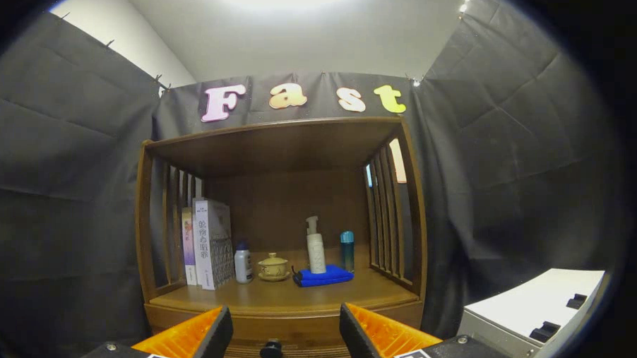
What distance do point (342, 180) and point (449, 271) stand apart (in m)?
0.921

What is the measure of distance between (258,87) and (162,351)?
1.624m

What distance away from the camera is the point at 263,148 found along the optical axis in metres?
0.534

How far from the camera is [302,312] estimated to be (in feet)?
1.102

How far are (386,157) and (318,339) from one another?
1.609 feet

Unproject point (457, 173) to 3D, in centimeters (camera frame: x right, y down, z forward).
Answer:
(77.0, -6.5, 111.3)

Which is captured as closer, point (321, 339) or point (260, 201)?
point (321, 339)

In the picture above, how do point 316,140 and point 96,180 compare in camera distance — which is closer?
point 316,140

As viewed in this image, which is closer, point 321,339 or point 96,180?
point 321,339

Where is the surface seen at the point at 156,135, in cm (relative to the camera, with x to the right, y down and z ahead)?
(-95.8, -34.9, 113.8)

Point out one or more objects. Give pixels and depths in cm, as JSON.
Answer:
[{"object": "countertop", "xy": [289, 296], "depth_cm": 42.3}, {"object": "saucer", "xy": [272, 267], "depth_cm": 55.7}, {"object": "white pump bottle", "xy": [316, 247], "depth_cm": 61.6}, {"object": "folded blue cloth", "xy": [324, 276], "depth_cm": 52.8}, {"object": "teal bottle", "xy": [347, 251], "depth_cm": 60.9}, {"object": "drawer", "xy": [282, 339], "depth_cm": 30.6}]

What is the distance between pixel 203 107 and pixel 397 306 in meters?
1.526

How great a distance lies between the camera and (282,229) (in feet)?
2.313

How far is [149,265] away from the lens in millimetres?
343

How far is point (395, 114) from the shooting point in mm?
1439

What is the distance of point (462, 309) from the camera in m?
0.866

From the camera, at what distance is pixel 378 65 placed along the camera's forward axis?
2467 millimetres

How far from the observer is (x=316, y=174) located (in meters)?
0.768
